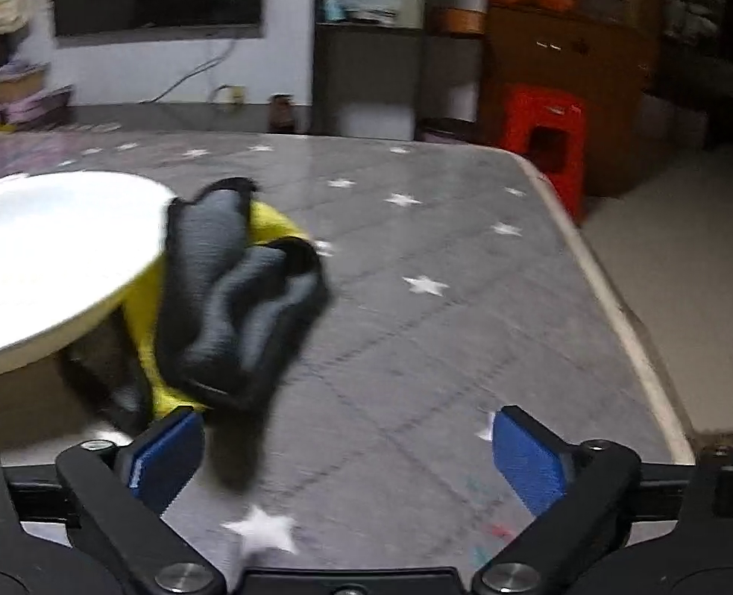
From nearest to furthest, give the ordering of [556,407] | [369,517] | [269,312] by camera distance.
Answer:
[369,517] → [556,407] → [269,312]

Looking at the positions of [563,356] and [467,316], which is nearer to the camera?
[563,356]

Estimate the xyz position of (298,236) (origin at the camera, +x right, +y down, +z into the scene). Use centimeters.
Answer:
(-3.8, -3.4, 30.8)

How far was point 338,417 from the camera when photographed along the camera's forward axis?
0.231 metres

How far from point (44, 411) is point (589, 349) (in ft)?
0.880

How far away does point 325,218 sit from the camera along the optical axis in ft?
1.326

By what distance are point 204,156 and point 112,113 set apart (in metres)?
2.001

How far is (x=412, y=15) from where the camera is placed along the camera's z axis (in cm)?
172.5

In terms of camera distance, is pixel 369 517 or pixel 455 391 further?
pixel 455 391

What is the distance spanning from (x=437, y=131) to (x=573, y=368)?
1873 mm

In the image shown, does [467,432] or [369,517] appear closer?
[369,517]

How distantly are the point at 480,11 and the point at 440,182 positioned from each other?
182.8 centimetres

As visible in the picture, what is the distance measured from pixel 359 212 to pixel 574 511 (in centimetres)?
35.6

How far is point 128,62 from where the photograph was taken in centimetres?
219.9

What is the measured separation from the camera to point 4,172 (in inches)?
18.74

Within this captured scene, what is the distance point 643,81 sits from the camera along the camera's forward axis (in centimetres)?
210.8

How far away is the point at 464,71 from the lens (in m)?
2.095

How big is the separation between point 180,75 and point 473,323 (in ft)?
7.695

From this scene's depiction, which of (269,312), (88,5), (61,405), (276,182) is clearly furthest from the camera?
(88,5)

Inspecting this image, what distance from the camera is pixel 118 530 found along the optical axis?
63 millimetres

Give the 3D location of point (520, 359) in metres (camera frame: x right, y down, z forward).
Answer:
(0.077, 0.031, 0.272)

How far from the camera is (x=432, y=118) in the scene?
7.090 feet

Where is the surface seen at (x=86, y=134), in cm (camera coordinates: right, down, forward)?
(-33.4, -19.3, 58.8)
